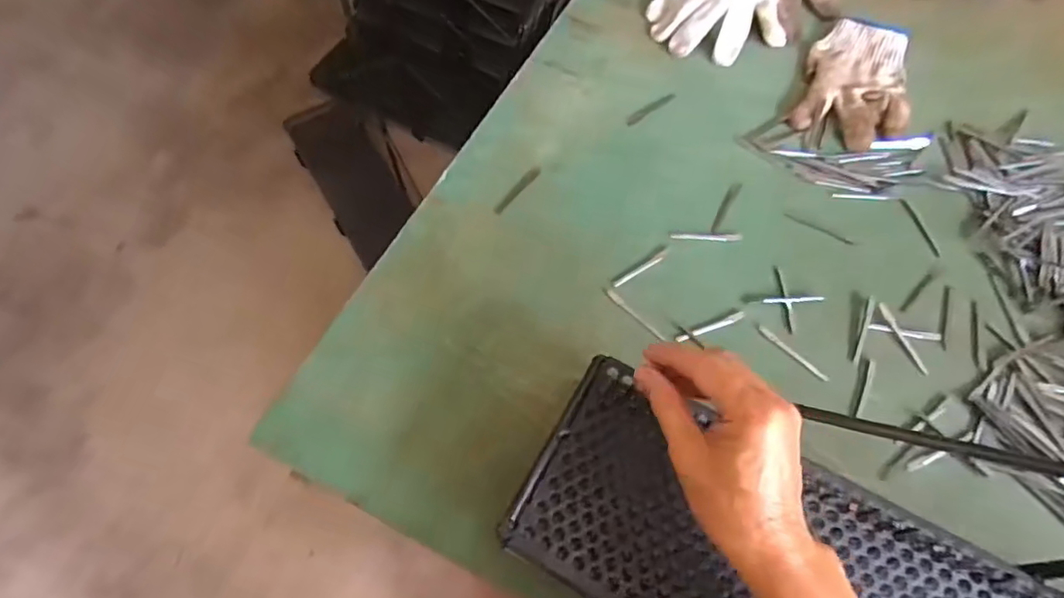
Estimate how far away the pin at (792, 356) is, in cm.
49.7
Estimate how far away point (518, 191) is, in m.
0.570
